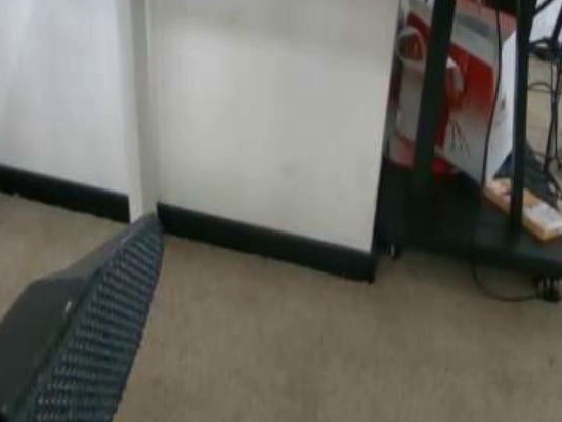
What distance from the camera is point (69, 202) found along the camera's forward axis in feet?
3.56

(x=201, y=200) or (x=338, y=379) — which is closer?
(x=338, y=379)

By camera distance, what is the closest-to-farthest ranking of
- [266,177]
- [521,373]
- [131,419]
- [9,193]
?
[131,419] → [521,373] → [266,177] → [9,193]

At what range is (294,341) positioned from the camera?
2.808 ft

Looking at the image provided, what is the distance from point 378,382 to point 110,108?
0.63m

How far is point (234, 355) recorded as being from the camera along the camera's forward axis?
82.3 centimetres

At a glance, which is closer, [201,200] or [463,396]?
[463,396]

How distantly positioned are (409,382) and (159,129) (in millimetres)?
578

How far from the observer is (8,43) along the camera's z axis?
3.253 ft

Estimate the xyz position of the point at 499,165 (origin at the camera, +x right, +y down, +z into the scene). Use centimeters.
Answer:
(48.5, -7.4, 107.1)

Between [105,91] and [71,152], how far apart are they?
13.7 cm

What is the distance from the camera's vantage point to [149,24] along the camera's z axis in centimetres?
91.8

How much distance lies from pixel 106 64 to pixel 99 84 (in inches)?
1.45

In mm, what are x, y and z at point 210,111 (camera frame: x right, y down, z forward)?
(-129, -140, 952)

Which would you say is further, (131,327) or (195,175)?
(195,175)

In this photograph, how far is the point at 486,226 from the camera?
3.393 feet

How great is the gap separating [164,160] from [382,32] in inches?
18.26

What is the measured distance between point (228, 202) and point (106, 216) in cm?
26.6

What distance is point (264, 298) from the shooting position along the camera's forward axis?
931 millimetres

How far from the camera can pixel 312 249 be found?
994 millimetres

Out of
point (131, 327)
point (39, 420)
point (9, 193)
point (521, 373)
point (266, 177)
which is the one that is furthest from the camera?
point (9, 193)

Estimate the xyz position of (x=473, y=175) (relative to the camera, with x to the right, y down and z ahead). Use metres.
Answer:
(0.447, -0.060, 1.123)

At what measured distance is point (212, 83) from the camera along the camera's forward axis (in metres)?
0.93
